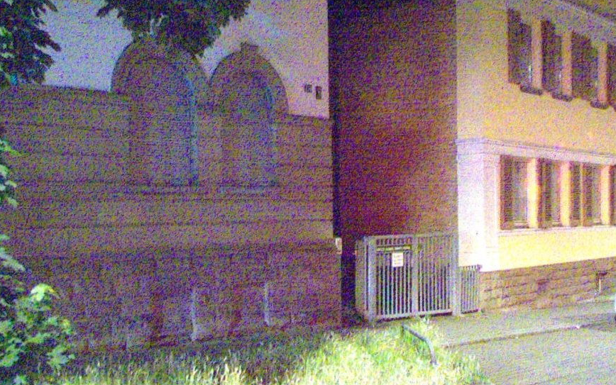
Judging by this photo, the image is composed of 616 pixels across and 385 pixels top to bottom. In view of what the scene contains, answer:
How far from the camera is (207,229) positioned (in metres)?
9.68

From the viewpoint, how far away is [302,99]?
36.9 ft

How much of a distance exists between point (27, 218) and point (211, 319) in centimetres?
299

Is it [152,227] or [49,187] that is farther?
[152,227]

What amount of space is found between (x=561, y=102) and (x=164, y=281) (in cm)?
1216

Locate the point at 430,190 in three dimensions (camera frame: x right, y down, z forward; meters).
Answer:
(2.67, -0.02, 16.14)

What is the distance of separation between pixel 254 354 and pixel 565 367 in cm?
415

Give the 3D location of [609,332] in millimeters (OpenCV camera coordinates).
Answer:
(5187, 2371, 12816)

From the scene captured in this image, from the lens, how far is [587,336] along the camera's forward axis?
12358mm

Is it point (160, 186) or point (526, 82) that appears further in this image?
point (526, 82)

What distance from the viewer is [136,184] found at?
882 cm

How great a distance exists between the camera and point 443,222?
1590cm

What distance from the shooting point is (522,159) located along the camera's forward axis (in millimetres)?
17207

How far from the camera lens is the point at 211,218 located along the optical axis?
9755 mm

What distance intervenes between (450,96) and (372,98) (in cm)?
210

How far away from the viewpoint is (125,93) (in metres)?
8.79

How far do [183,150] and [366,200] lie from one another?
27.4 feet

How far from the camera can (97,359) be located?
7881 millimetres

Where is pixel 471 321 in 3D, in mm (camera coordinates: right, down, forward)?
(2951, 2286, 13214)

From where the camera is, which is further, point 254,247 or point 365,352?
point 254,247

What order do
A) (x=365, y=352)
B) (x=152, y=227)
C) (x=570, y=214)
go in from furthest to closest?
1. (x=570, y=214)
2. (x=152, y=227)
3. (x=365, y=352)

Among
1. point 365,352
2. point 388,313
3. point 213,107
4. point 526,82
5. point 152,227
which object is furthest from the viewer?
point 526,82

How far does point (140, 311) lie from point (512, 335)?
6404 millimetres
